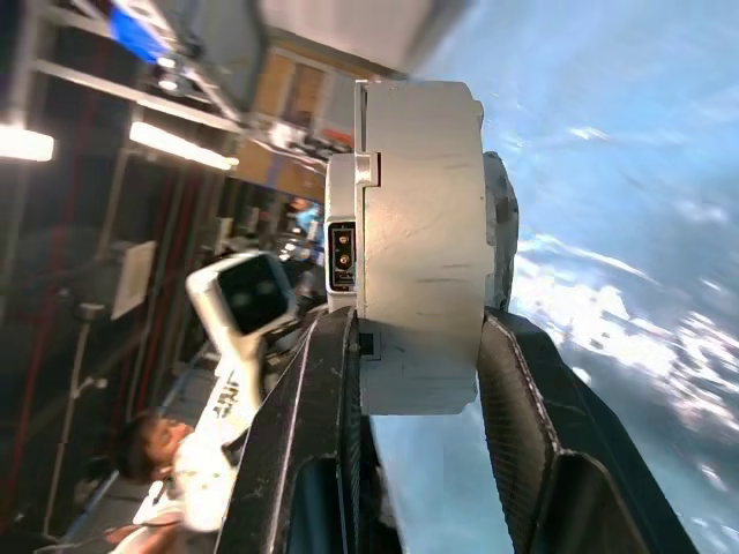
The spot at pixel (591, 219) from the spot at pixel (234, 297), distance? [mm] approximately 187 mm
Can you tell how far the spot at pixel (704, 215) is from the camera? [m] approximately 0.158 m
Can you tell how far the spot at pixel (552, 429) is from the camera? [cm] approximately 6.2 cm
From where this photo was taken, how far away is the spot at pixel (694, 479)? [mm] approximately 141 mm
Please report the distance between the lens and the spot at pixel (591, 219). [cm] approximately 21.7 cm
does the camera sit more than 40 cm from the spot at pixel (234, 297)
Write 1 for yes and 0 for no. 0
